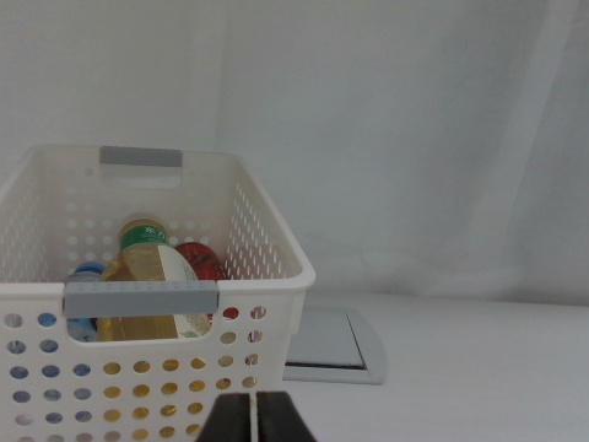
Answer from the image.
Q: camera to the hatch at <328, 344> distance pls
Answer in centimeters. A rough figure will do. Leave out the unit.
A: 49
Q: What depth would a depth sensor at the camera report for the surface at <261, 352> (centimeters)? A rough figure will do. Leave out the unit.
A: 32
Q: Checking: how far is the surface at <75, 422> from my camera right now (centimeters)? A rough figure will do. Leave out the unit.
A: 31
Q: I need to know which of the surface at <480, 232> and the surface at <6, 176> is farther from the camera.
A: surface at <480, 232>
